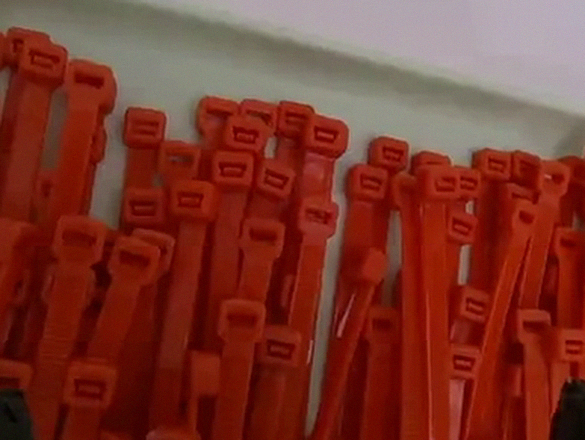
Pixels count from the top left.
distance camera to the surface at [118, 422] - 118 mm
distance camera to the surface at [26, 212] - 119 mm
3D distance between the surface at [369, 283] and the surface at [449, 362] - 27 mm
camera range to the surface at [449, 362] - 138 mm
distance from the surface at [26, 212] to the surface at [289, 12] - 84 mm
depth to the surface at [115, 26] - 136 mm
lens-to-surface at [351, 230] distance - 145 mm
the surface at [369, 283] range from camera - 137 mm
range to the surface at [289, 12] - 155 mm
